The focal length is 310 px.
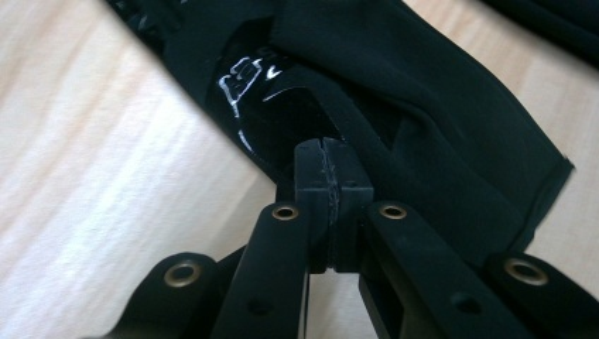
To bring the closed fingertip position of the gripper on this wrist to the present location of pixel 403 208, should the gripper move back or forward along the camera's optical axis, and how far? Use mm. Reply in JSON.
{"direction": "back", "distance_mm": 34}

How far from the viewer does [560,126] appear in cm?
13.5

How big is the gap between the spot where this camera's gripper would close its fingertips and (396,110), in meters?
0.04

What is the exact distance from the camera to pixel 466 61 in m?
0.13

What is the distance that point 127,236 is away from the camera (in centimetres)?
10.5

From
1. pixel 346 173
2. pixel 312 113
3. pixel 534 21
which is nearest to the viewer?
pixel 346 173

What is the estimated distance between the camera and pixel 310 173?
89mm

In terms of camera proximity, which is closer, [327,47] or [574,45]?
[327,47]

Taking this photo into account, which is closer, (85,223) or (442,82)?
(85,223)

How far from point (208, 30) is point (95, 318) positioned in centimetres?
10.5

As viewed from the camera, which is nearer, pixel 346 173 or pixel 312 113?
pixel 346 173

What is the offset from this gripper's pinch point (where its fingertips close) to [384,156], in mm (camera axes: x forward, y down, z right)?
(1, -7, 21)

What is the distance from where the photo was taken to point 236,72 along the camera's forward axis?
0.359 feet

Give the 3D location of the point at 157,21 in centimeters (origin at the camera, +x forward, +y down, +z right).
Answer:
(12.1, -5.9, -5.7)

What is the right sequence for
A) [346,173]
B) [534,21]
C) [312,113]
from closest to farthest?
[346,173], [312,113], [534,21]

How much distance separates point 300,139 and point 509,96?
0.316 feet

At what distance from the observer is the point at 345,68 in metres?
0.12

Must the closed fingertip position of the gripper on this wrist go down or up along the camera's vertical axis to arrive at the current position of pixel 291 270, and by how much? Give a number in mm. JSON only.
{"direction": "down", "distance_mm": 17}

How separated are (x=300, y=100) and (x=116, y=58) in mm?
76

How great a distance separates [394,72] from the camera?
0.401ft

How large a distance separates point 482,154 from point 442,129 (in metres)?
0.02

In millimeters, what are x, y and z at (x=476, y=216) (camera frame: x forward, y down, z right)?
(111, 17, 64)

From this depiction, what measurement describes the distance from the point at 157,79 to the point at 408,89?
0.10m

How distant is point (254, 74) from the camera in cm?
11.1

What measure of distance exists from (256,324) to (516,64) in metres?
0.16

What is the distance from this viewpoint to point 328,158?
97mm

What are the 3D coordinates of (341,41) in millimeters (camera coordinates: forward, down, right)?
(121, -51, 16)
